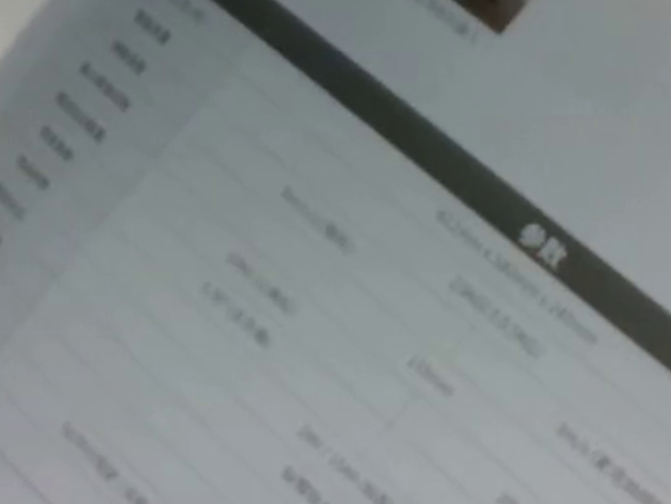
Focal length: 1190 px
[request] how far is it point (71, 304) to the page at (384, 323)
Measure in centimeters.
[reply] 6.7
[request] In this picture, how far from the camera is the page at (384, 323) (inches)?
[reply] 8.8
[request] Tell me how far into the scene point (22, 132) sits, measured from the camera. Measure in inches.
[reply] 10.1
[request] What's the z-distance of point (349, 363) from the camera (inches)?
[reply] 8.8
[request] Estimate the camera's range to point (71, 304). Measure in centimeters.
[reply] 24.5
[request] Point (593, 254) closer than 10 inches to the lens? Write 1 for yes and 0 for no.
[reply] 1
